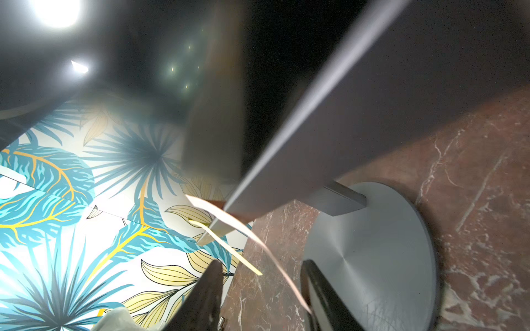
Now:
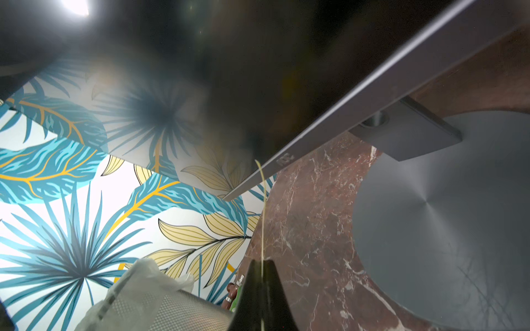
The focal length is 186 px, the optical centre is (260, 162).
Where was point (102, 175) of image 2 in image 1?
[87, 218]
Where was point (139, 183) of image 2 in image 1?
[123, 224]
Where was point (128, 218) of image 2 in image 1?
[111, 260]
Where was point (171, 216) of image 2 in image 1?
[154, 256]
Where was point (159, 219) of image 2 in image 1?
[142, 260]
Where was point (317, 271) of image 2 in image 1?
[277, 316]
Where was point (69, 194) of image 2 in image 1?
[53, 239]
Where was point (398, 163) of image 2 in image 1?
[331, 218]
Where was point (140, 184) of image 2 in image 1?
[124, 225]
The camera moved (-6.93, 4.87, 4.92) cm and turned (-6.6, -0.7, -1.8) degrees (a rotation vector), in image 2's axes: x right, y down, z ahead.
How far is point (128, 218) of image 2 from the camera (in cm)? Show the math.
Match in image 1: (111, 260)
Lens distortion: small, but non-square pixels can throw off triangulation
Estimated depth ≈ 66.2 cm
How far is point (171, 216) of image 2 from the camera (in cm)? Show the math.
Match in image 1: (154, 256)
Lens distortion: small, but non-square pixels can throw off triangulation
Estimated depth ≈ 69.9 cm
